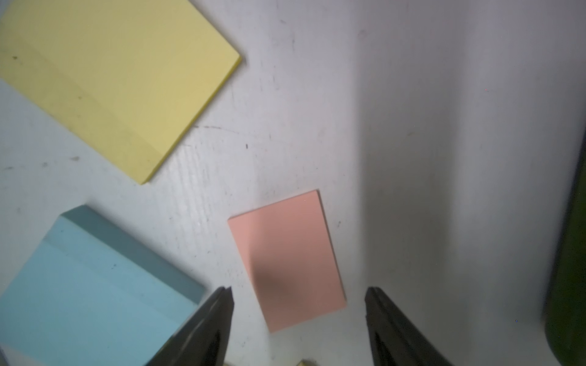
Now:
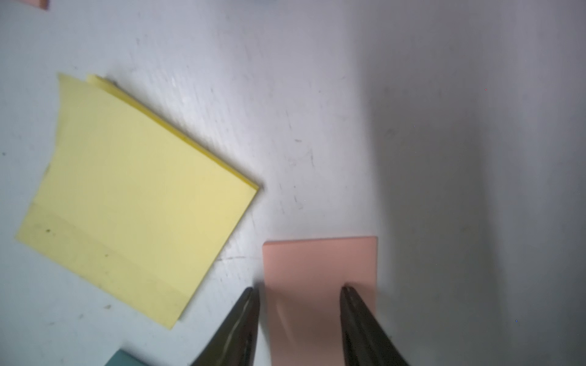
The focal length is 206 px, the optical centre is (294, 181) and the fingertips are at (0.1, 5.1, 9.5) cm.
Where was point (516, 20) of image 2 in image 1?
out of view
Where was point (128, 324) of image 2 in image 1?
[95, 180]
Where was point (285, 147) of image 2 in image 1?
[270, 25]
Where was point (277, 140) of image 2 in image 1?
[264, 17]
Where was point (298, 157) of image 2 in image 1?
[281, 38]
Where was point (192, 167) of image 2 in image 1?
[180, 21]
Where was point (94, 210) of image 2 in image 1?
[70, 45]
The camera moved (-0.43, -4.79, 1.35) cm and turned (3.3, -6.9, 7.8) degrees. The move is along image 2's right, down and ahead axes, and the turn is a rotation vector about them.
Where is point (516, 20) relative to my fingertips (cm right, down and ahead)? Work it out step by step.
In image 1: out of view, so can't triangulate
Depth ~ 8.1 cm
Right of the camera ~ 8.8 cm
Down from the camera ~ -6.0 cm
Offset = (right, down, depth) - fingertips = (8.8, -6.0, 8.1) - (0.1, 5.1, 9.5) = (8.7, -11.1, -1.4) cm
Is that point where the fingertips would close? no
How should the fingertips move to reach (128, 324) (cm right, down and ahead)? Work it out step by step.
In image 1: (95, 180)
Lens distortion: small, but non-square pixels can throw off triangulation
Depth ~ 10.2 cm
Right of the camera ~ -8.3 cm
Down from the camera ~ 6.6 cm
Offset = (right, down, depth) - fingertips = (-8.3, 6.6, 10.2) - (0.1, 5.1, 9.5) = (-8.4, 1.5, 0.7) cm
Is that point where the fingertips would close? no
